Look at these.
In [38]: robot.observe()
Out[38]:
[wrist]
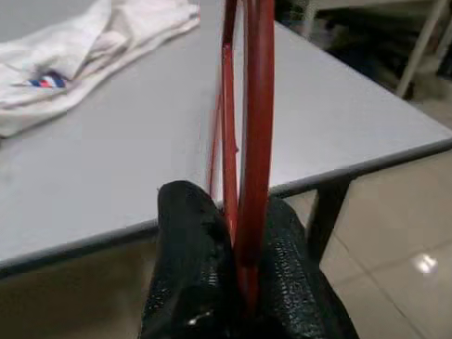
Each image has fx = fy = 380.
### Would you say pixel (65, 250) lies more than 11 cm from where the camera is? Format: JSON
{"result": true}

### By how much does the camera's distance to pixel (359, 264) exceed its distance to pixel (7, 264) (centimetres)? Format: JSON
{"result_cm": 90.2}

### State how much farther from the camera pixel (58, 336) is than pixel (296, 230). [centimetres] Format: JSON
{"result_cm": 78.8}

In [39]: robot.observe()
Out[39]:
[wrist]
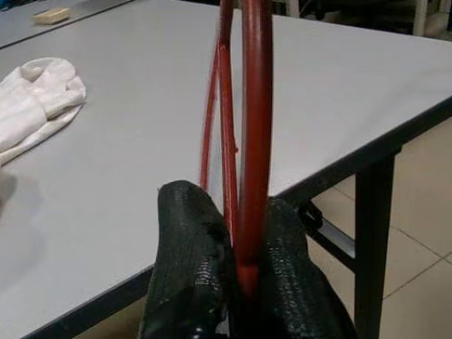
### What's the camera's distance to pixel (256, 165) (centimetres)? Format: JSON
{"result_cm": 6.1}

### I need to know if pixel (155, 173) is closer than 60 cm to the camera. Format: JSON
{"result": true}

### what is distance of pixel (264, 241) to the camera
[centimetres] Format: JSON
{"result_cm": 6.8}

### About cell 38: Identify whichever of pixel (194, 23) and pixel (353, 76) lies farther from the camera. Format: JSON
{"result": "pixel (194, 23)"}

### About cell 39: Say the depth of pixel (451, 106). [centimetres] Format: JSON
{"result_cm": 26.1}

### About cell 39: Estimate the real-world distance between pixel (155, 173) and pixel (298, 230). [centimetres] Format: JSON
{"result_cm": 18.7}

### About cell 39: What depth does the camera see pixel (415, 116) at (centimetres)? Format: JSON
{"result_cm": 24.9}

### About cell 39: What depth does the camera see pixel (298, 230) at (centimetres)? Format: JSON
{"result_cm": 7.4}

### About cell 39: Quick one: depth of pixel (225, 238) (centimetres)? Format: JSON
{"result_cm": 6.7}

